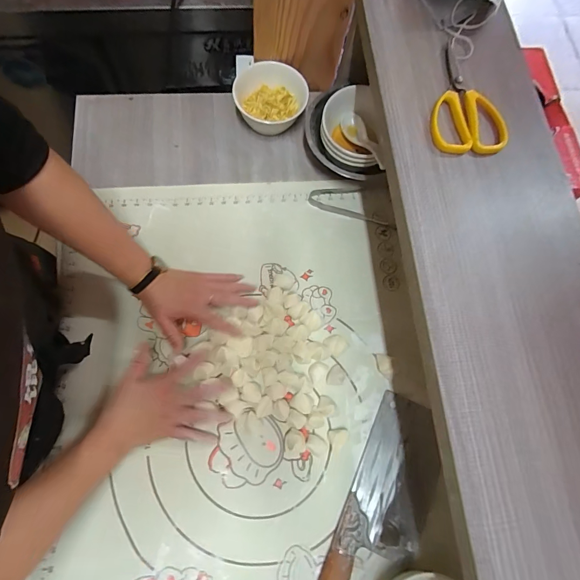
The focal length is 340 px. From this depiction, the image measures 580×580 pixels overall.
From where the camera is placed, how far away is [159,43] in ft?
2.269

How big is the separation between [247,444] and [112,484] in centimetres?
18.2

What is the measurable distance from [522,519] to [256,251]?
43.6 cm

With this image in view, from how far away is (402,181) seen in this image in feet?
1.293

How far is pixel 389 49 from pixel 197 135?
1.051 ft

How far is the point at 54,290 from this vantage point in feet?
1.624

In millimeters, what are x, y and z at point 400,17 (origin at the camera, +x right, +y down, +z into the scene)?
(150, -376, 486)

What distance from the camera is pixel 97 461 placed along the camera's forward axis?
37.2 cm

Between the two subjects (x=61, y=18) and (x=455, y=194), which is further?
(x=61, y=18)

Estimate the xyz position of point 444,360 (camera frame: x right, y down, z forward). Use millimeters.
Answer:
(149, 68, 338)

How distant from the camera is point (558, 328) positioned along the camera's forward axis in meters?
0.357

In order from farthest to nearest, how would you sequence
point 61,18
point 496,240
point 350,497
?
point 61,18 > point 350,497 > point 496,240

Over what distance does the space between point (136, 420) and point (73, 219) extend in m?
0.250

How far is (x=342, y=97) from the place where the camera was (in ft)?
1.833

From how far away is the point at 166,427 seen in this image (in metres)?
0.425

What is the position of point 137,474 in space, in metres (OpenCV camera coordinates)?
(-0.203, 0.246, 0.436)

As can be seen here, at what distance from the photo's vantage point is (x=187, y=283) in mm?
473

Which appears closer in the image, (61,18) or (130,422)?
(130,422)

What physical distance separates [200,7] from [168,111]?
0.763 ft

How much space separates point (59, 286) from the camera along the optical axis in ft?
1.620

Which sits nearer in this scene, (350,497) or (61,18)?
(350,497)

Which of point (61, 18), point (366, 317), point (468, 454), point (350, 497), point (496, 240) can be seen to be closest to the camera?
point (468, 454)
